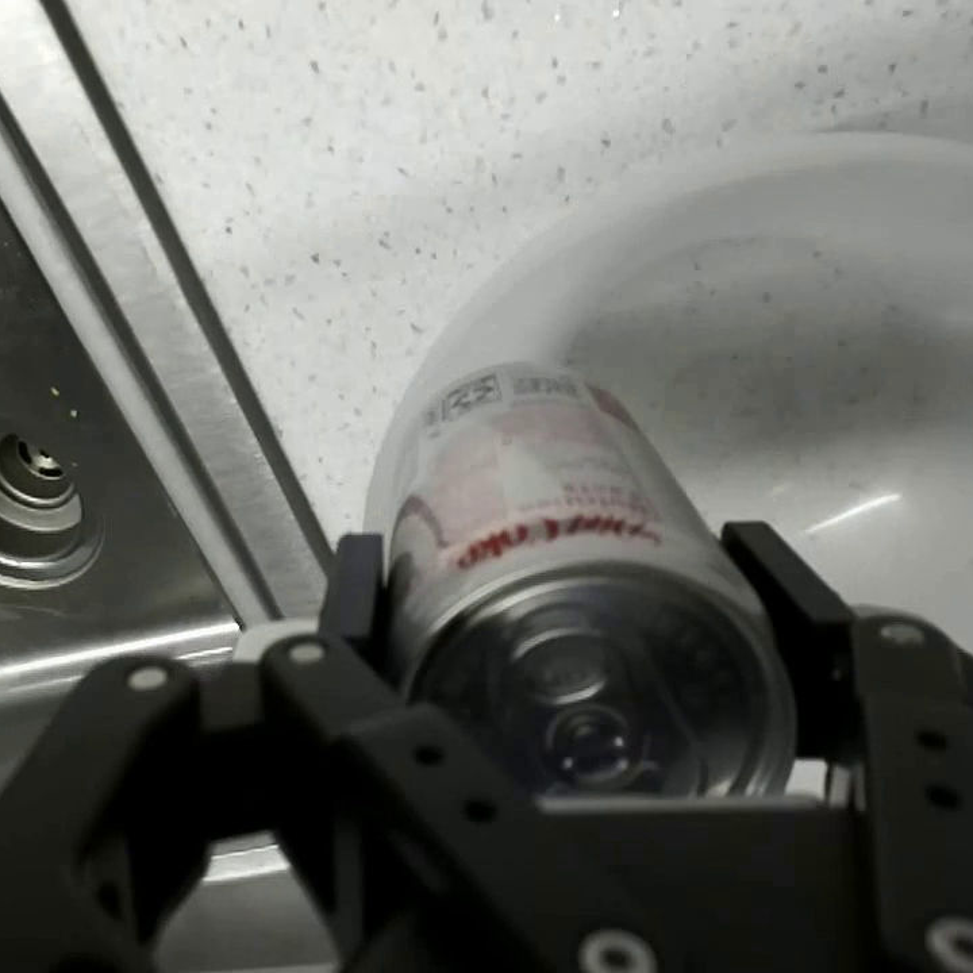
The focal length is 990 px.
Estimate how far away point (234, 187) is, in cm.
29.2
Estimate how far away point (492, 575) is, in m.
0.137
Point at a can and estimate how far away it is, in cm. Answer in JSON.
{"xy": [581, 630], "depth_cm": 13.6}
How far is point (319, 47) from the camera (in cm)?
26.7
